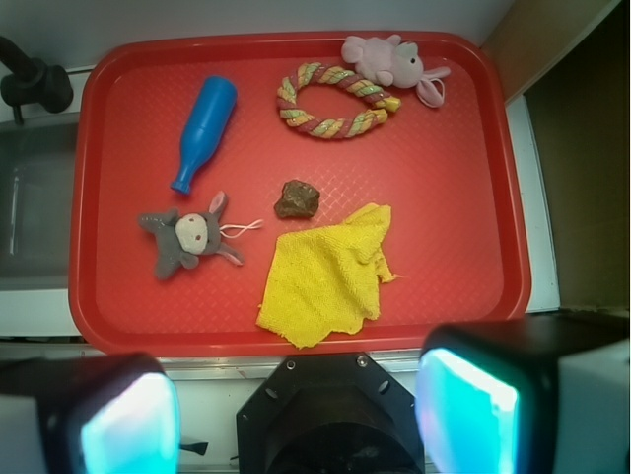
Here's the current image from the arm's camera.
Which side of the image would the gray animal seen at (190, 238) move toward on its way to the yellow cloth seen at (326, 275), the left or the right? right
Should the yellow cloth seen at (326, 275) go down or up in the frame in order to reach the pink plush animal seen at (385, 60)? up
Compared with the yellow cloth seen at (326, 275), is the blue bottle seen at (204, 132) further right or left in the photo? left
